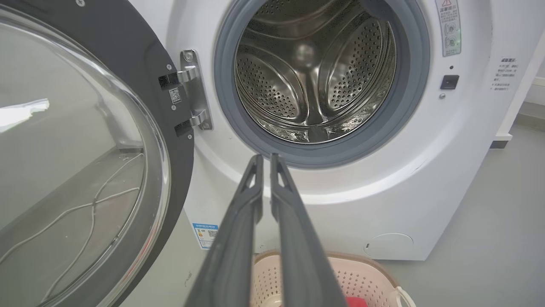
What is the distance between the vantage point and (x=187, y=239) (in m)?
0.67

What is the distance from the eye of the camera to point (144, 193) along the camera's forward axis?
0.896ft

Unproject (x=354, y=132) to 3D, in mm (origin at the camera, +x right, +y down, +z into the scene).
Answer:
(179, -32, 452)

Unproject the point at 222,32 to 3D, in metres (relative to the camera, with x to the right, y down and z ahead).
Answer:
(-0.074, -0.178, 0.321)

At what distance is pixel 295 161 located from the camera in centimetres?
43.2

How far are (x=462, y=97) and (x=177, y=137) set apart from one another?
1.513ft

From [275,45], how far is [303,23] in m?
0.10

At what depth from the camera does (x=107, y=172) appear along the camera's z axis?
0.852ft

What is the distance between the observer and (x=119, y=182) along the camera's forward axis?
0.27 m

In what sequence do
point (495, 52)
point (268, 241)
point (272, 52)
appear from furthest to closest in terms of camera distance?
point (272, 52)
point (268, 241)
point (495, 52)

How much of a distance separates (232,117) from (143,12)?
0.677 ft

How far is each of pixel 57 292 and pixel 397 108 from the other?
1.755 ft

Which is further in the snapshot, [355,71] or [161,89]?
[355,71]

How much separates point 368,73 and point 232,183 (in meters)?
0.57

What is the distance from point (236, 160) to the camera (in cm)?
44.6

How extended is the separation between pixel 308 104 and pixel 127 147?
61.6 cm

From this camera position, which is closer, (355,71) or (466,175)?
(466,175)

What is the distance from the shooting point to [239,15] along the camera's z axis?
30.6 centimetres

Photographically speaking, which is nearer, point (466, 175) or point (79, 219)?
point (79, 219)

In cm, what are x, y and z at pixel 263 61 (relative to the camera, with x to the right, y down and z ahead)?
(-2.6, -28.6, 69.2)

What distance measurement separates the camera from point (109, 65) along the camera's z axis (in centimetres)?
22.7

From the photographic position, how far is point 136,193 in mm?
293

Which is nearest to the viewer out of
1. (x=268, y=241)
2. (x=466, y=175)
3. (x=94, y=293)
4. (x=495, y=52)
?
(x=94, y=293)
